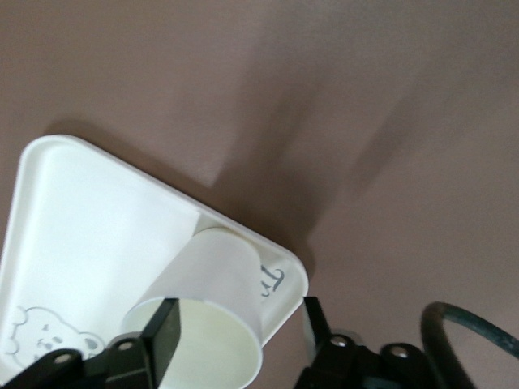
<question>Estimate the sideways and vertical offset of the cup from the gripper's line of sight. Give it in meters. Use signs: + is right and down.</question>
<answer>-0.015, -0.015</answer>
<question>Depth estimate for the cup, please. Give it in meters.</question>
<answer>0.172</answer>
